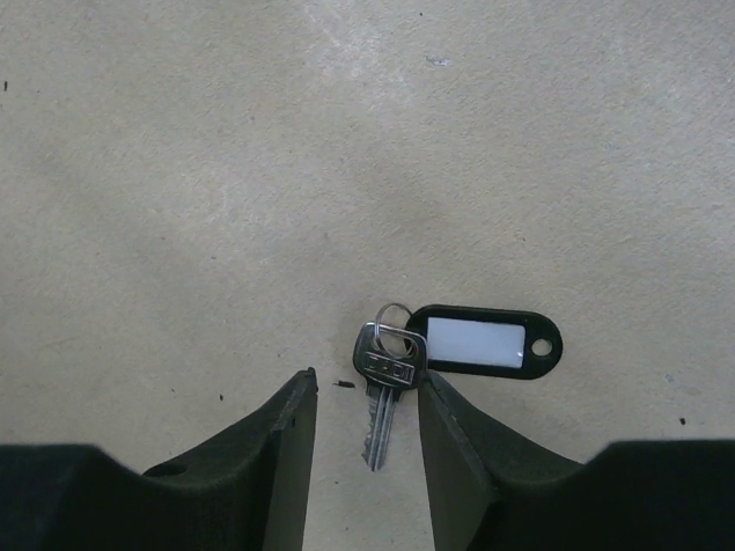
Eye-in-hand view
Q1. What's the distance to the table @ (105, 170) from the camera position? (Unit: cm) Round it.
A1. 18

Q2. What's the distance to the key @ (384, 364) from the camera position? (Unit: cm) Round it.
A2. 16

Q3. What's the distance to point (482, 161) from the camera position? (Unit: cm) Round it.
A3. 15

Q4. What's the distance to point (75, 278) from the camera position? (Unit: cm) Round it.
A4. 19

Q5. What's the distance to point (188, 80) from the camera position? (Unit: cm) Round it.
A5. 16

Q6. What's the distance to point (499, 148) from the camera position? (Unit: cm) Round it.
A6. 15

